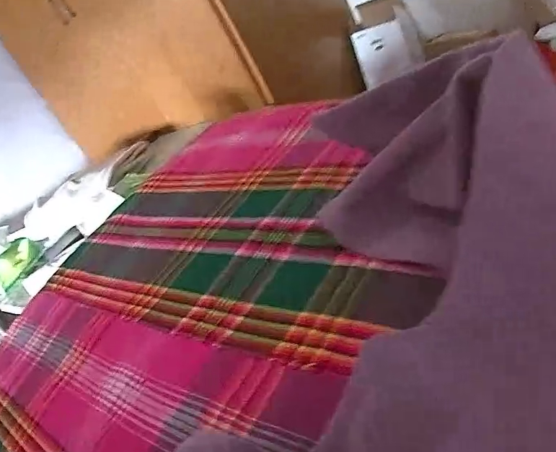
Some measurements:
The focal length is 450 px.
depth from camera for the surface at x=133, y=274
34.4 centimetres
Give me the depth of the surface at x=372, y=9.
120.8 centimetres
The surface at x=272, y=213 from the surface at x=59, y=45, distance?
112.3 centimetres
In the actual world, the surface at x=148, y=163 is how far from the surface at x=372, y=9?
80.0 centimetres
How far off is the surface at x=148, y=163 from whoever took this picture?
100.0 centimetres
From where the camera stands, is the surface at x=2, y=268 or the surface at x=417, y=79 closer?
the surface at x=417, y=79
